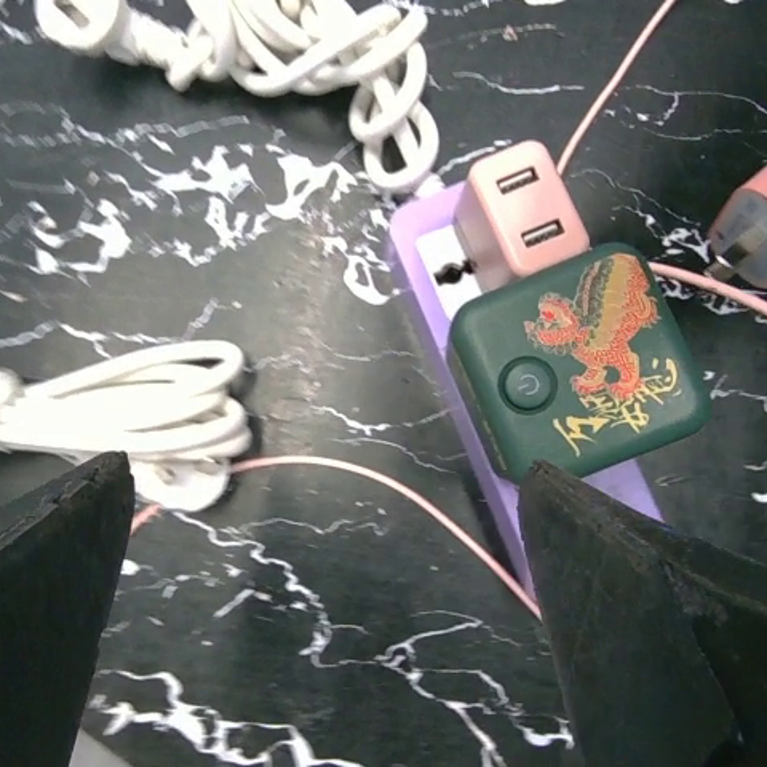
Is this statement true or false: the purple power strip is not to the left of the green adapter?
false
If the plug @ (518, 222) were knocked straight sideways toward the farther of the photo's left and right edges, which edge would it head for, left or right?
left
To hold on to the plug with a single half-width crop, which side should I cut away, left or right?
left
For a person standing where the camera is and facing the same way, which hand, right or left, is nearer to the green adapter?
right
